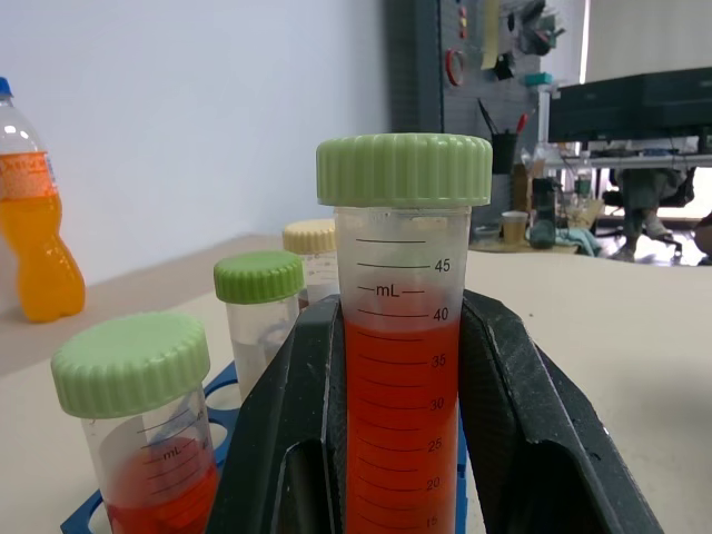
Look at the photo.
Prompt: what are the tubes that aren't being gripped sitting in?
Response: The tubes outside the gripper are in a blue rack on the table.

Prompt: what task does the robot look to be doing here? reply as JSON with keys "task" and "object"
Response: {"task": "holding or moving a capped tube near a rack", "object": "clear tube with red liquid"}

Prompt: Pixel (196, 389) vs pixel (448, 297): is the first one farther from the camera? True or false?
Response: True

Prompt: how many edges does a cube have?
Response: 12 edges

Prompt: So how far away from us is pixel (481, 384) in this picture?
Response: 2.9 inches

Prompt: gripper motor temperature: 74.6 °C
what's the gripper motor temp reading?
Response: 74.6 °C

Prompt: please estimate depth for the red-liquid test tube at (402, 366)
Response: 3.3 inches

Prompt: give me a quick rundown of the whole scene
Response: A black gripper holds a capped, graduated tube of red-orange liquid above a pale table, with more capped tubes in a blue rack behind and to the left. A bottle of orange drink stands at the far left against a light wall. The background on the right has a pegboard with tools, a dark monitor and a cluttered desk area.

